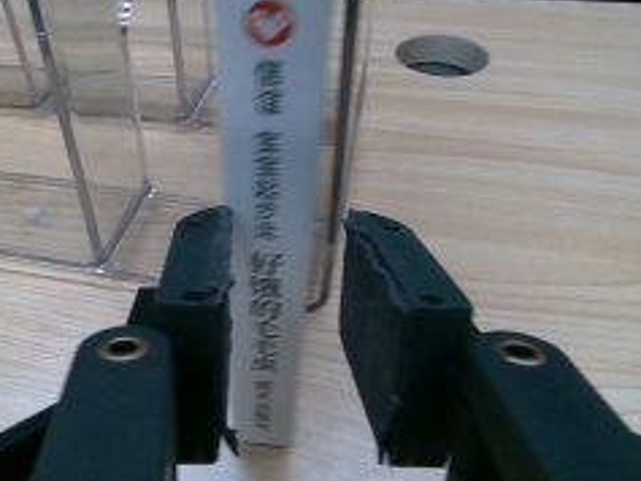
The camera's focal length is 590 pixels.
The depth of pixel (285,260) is 0.101 m.
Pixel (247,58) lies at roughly 0.079 m from the camera.
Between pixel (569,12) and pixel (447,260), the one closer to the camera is pixel (447,260).
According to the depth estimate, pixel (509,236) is 0.231 m from the camera.
